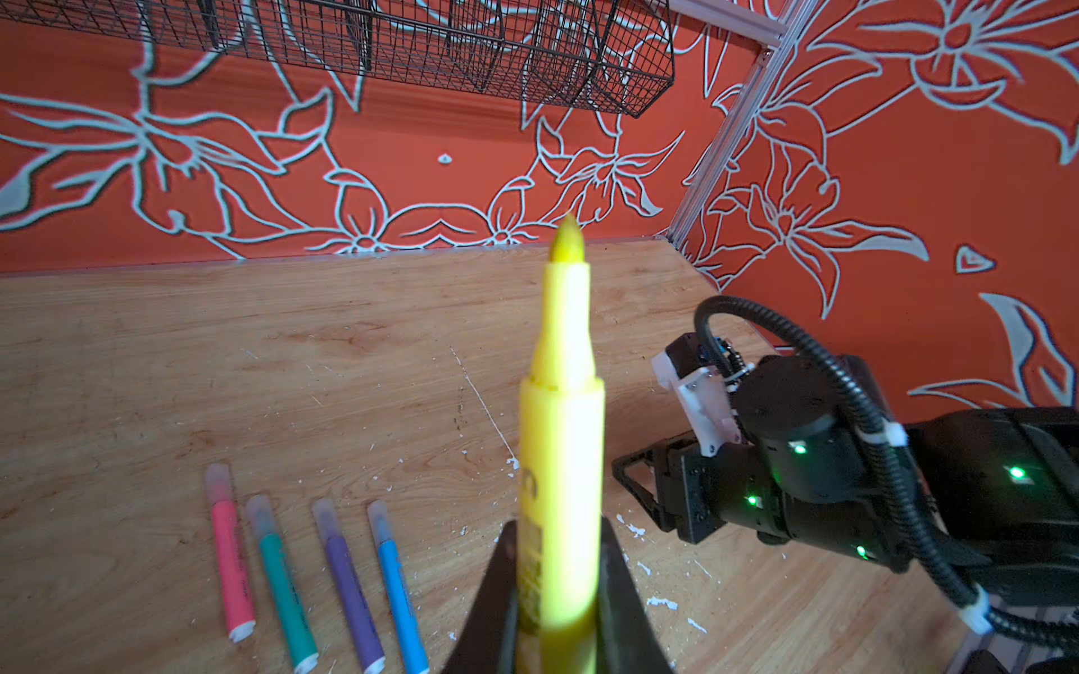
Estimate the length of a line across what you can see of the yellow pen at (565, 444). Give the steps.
Physical size ≈ 1.4 cm
Edges: (520, 443), (603, 446)
Apparent size = √((603 − 520)² + (446 − 443)²) = 83 px
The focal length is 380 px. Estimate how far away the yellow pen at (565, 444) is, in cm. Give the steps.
Distance = focal length × physical size / apparent size = 380 × 1.4 / 83 = 6.4 cm
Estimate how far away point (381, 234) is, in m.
0.60
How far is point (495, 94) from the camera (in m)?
0.51
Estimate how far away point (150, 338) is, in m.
0.40
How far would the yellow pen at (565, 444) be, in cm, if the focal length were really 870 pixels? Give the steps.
Distance = focal length × physical size / apparent size = 870 × 1.4 / 83 = 14.7 cm
